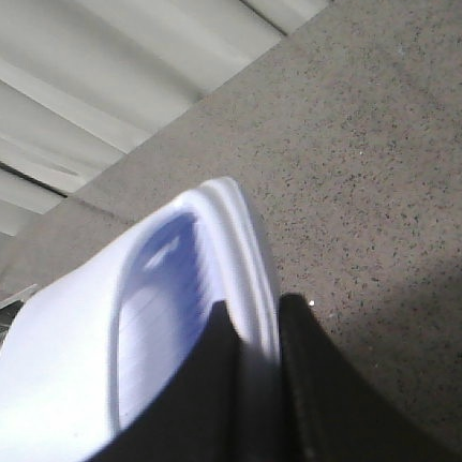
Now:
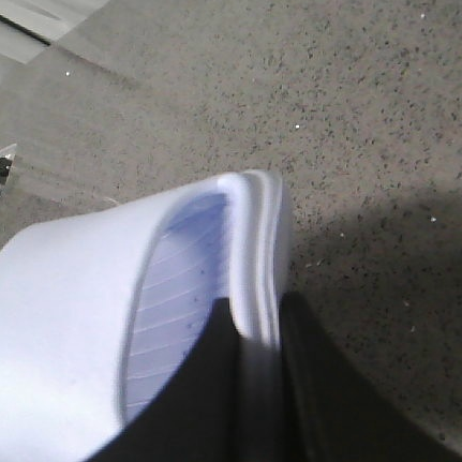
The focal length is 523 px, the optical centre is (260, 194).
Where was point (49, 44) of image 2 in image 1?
[67, 196]
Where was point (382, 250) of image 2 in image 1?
[353, 317]
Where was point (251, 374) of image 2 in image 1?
on the gripper
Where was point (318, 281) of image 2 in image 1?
hidden
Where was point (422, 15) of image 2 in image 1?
[363, 153]
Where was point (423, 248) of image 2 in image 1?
[381, 310]
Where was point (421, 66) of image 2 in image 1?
[366, 187]
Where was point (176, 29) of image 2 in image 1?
[181, 175]
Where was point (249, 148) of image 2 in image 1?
hidden
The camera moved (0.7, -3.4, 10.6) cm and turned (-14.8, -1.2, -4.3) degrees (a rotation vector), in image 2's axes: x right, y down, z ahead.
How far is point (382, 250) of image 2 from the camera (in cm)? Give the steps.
In image 1: (353, 317)
Lens distortion: small
With the camera's turn undone = (353, 317) rotated by (14.8, 1.2, 4.3) degrees = (357, 187)
Disparity in y = 187 - 250 = -63 px
Pixels from centre = 187 - 194 = -7 px
Depth = (focal length · move down - pixels from centre · move ahead) / disparity = (523 · (-3.4) - (-7) · 10.6) / (-63) = (-1778.2 - (-74.2)) / (-63) = -1704 / (-63) = 27.0 cm
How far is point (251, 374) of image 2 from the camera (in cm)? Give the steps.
In image 1: it moves with the camera, so can't triangulate
Depth ≈ 8.7 cm
